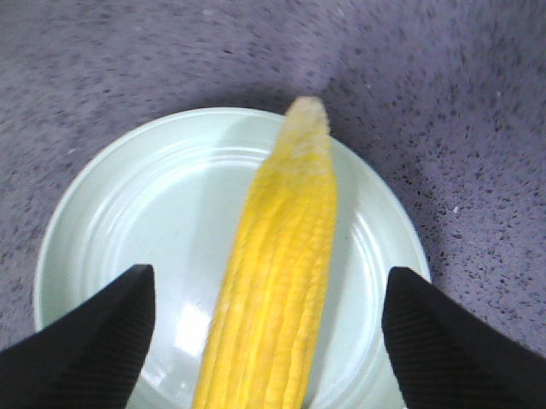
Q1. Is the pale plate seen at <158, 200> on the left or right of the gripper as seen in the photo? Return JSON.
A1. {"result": "left"}

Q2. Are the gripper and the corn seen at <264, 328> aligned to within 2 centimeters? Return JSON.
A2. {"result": false}

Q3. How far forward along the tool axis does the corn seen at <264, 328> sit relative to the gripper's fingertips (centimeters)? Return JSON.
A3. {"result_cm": 3.5}

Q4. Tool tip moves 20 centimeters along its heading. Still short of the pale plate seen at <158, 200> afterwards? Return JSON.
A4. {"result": false}

